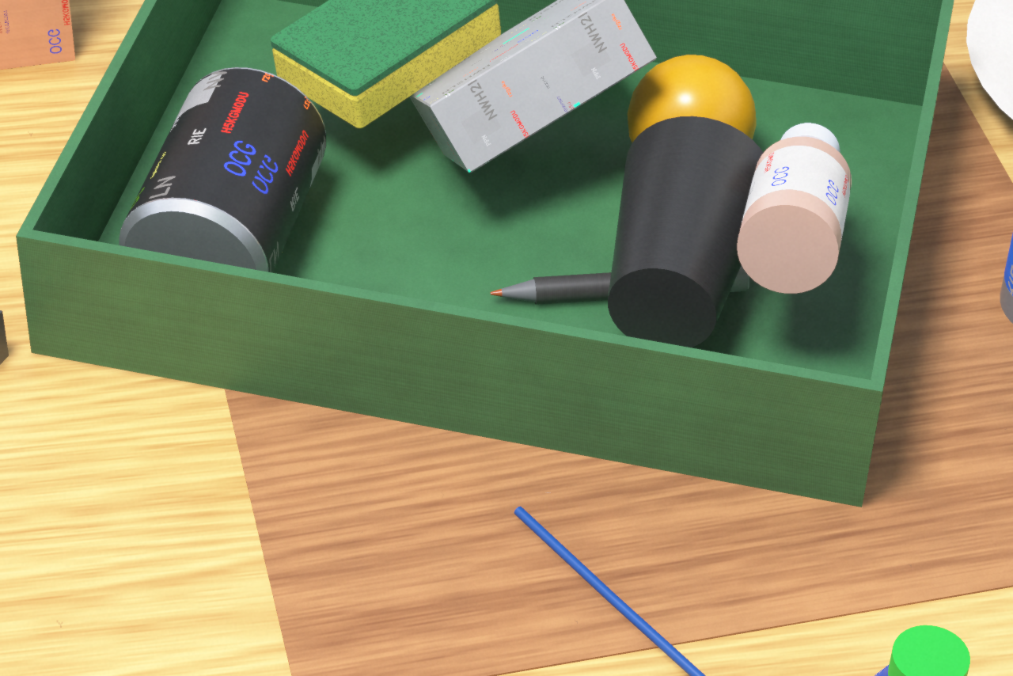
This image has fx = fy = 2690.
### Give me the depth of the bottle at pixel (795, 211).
Looks like 1.22m.

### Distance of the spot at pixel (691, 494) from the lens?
Roughly 1.23m.

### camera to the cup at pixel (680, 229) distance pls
It's 1.26m away.

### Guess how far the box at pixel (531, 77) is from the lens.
Depth: 1.31m.

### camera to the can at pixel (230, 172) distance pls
Somewhere near 1.27m.

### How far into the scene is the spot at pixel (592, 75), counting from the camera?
Close to 1.32m.

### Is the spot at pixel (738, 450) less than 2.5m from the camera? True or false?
true

